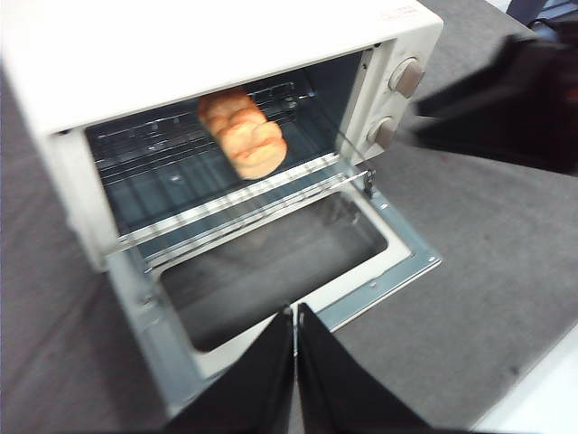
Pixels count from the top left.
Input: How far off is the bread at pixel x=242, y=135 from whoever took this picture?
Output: 381 millimeters
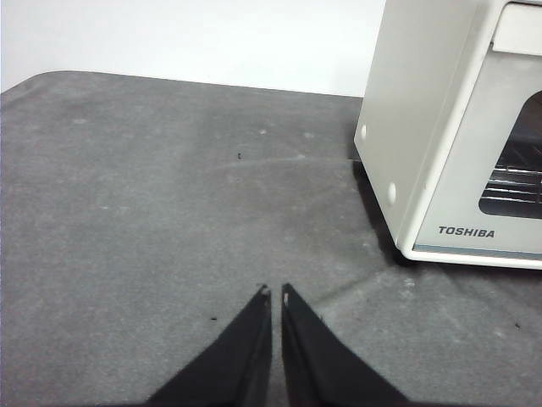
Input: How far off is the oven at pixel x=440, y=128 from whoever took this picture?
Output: 234 millimeters
